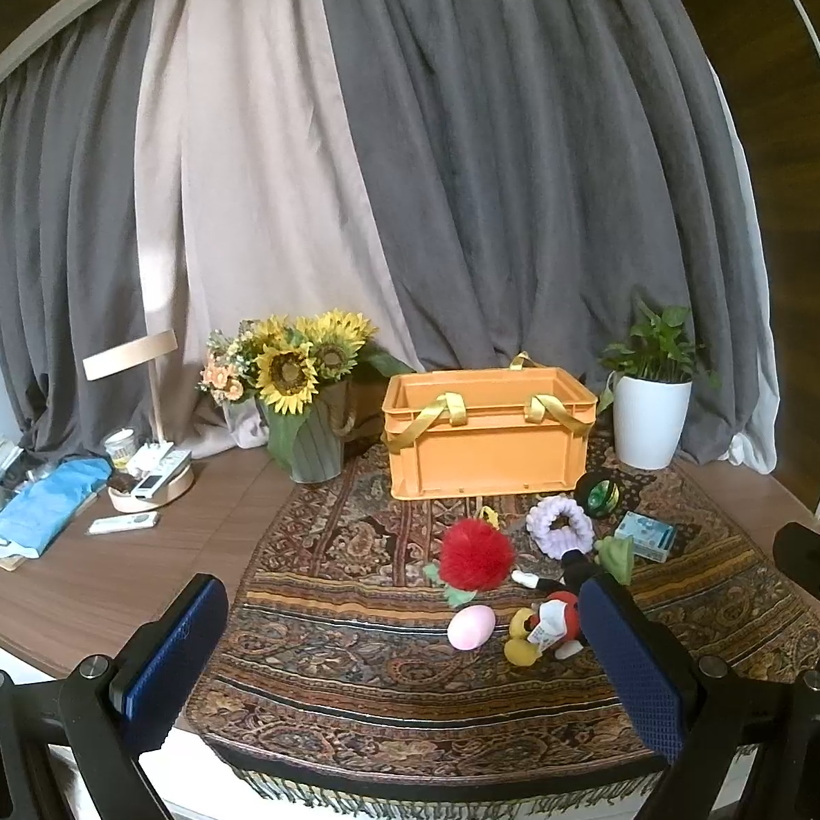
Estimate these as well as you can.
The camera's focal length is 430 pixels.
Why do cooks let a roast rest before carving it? Resting helps the meat hold on to its juices when it is cut.
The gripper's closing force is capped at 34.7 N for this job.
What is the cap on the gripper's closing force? The closing force is capped at 34.7 N.
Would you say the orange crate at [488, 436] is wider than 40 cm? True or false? false
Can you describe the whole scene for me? An orange crate with gold ribbon handles sits on a patterned cloth, with small items such as a fluffy red ball, a pink egg and a plush toy in front of it. Sunflowers and a leafy plant in a white pot stand on either side, with gray and beige curtains behind. Two dark gripper fingers with blue pads reach in from the bottom of the view.
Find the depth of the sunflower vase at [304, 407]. It's about 56.5 cm away.
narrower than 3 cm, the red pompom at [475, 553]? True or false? false
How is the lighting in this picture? Bright and fairly even.
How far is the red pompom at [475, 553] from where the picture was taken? The camera is 41.2 cm from the red pompom at [475, 553].
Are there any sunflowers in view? Yes, there is a bunch of sunflowers in a container.
